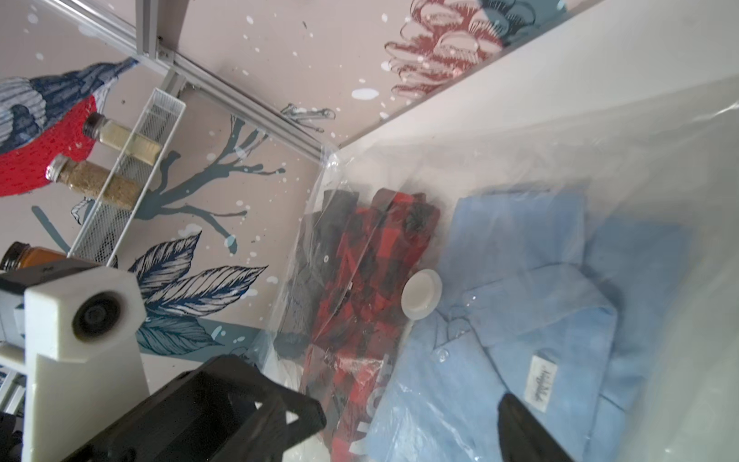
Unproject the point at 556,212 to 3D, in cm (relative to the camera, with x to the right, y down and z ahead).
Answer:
(15.9, -1.5, 25.2)

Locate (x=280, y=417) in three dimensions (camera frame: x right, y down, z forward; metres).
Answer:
(-0.027, 0.055, 0.097)

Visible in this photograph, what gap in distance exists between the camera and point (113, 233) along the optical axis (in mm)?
559

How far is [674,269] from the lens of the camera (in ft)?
0.638

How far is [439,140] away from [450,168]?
6.1cm

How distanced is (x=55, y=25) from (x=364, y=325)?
2.454 ft

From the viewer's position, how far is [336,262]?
0.499 meters

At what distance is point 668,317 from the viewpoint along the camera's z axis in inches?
7.45

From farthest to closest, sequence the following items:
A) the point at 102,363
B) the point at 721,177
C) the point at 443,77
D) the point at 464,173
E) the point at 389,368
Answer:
the point at 443,77 → the point at 464,173 → the point at 389,368 → the point at 721,177 → the point at 102,363

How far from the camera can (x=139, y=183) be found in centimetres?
55.7

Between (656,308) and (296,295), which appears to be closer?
(656,308)

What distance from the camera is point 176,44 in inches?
25.53

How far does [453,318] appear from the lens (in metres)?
0.291

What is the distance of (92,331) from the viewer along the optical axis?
13.3 cm

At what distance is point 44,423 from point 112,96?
695 millimetres

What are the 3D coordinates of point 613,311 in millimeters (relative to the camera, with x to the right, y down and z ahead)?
(169, 52, 204)

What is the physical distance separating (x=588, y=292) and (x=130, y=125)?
0.793m

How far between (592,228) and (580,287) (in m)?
0.050

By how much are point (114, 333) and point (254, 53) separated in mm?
612

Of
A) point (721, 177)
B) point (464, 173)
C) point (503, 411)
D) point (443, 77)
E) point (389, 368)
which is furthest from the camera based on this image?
point (443, 77)

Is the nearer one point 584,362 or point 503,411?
point 503,411

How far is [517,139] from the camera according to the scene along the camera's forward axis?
1.106 ft
